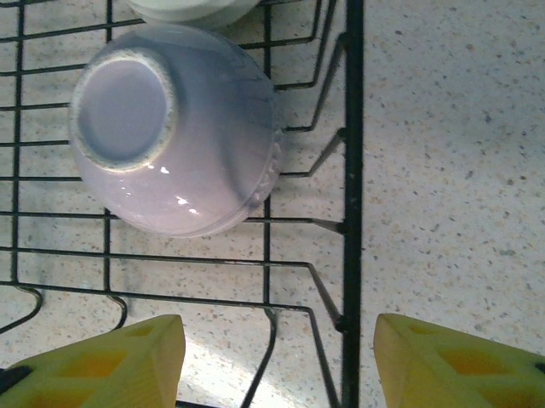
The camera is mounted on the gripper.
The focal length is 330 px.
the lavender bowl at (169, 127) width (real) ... 0.096 m.
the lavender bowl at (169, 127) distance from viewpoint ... 0.132 m.
